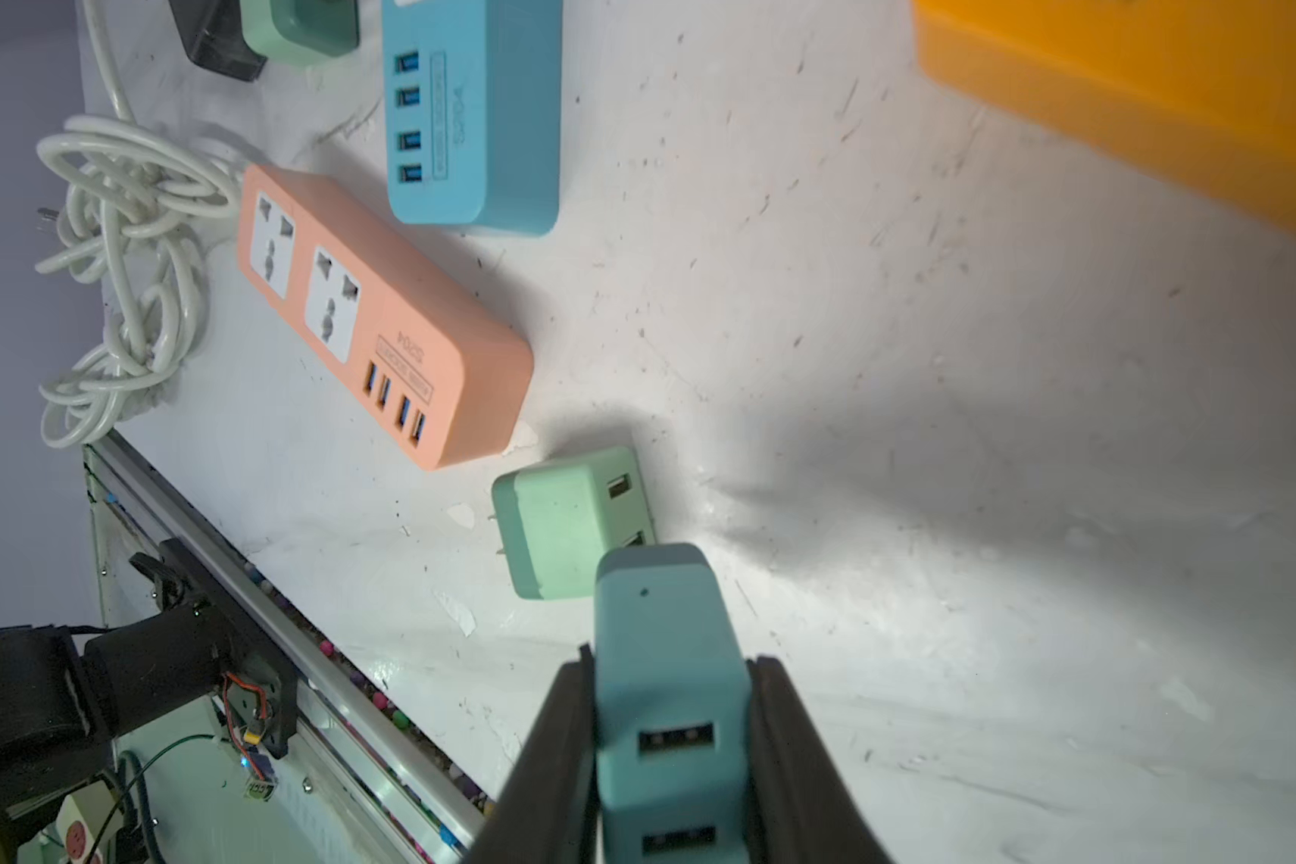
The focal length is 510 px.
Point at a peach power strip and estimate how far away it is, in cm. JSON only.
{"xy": [432, 363], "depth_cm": 17.4}
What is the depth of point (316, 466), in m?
0.29
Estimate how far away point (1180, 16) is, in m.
0.07
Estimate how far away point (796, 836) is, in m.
0.06
